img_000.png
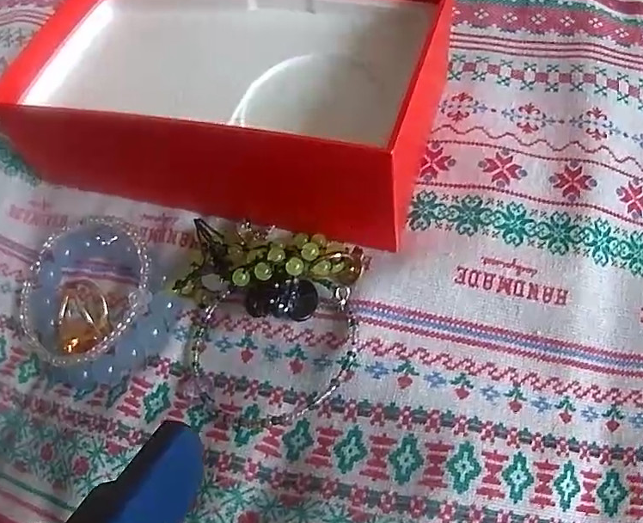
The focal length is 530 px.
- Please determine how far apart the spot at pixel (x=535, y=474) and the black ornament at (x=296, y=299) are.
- 9.9cm
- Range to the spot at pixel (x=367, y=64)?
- 18.9cm
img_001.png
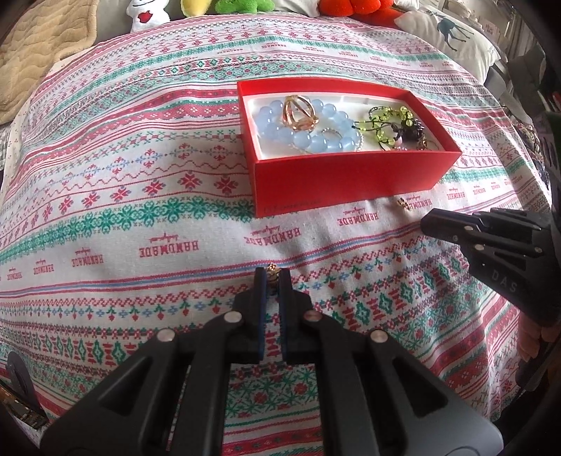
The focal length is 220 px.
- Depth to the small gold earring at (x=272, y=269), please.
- 13.2cm
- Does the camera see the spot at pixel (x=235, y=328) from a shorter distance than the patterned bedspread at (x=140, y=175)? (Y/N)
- Y
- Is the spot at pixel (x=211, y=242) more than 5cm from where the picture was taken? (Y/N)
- Y
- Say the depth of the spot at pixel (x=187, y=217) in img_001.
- 13.3cm
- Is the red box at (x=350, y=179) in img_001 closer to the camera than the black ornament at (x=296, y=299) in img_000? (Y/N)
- Y
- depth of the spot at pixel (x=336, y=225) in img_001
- 15.1cm
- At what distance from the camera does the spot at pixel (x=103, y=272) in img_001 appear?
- 11.2cm
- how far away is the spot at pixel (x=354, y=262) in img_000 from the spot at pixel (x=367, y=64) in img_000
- 7.4cm
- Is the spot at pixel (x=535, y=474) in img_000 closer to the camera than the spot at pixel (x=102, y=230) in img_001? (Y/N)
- N
